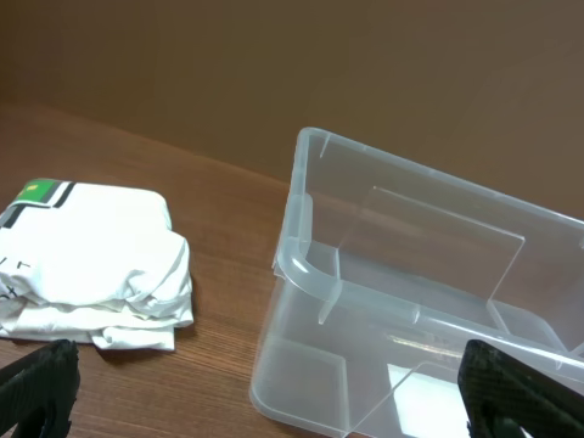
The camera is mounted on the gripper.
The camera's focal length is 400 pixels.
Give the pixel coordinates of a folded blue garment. I'd need a view that shows the folded blue garment, and this one doesn't.
